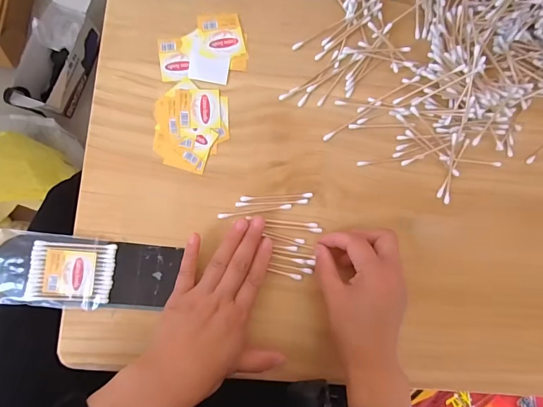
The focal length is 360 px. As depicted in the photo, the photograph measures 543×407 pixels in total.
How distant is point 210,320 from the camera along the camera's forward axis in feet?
1.006

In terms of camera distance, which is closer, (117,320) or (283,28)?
(117,320)

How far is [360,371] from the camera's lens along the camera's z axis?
28.5 centimetres

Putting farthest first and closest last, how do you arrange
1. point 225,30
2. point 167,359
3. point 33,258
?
1. point 225,30
2. point 33,258
3. point 167,359

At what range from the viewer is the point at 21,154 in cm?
66.5

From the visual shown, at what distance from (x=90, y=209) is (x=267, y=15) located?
0.260m

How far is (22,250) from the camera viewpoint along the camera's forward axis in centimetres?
33.2

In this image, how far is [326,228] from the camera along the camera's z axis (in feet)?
1.192

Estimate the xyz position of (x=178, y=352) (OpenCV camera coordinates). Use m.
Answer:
(-0.072, 0.115, 0.280)

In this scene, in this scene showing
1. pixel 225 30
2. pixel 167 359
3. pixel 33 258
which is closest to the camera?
pixel 167 359

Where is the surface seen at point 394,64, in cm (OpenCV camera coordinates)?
(12.6, -14.2, 37.3)

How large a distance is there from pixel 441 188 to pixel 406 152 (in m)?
0.053

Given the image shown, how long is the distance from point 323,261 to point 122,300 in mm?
193

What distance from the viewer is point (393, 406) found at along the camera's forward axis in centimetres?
28.1

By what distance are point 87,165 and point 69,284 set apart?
0.366 ft

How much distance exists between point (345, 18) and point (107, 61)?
244mm

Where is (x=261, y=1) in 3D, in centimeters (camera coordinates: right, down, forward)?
(-1.0, -20.5, 36.9)

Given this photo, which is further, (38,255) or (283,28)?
(283,28)

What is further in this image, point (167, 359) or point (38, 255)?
point (38, 255)

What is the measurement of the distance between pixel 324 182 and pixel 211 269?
13.9 centimetres

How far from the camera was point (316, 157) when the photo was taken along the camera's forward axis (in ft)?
1.207

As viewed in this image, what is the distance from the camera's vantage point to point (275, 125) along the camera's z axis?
366 millimetres

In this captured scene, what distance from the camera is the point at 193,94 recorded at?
358mm
